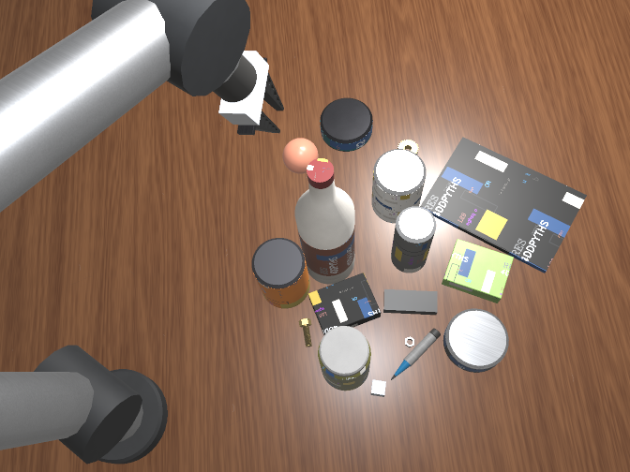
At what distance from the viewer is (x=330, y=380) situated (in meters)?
0.88

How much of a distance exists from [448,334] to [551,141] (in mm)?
370

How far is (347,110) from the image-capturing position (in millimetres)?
1056

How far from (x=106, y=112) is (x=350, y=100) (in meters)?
0.61

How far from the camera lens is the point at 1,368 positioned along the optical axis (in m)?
0.97

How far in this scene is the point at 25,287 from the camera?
3.321ft

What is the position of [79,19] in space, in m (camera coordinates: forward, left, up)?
(1.205, 0.443, 0.408)

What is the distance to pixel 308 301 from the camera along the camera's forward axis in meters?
0.98

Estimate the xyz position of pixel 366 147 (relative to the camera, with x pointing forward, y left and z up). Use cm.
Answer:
(107.0, -8.3, 14.4)

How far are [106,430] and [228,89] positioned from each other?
0.42 metres

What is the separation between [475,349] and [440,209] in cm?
22.5

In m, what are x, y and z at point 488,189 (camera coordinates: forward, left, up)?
(1.018, -0.267, 0.071)

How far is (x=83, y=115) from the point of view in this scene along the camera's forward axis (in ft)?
1.59

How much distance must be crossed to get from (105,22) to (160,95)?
62.5cm

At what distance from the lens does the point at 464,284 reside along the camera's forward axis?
0.95m

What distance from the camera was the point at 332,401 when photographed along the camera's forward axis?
3.030 feet

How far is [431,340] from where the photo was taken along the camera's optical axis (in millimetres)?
934

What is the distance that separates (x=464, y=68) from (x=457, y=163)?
0.19 metres
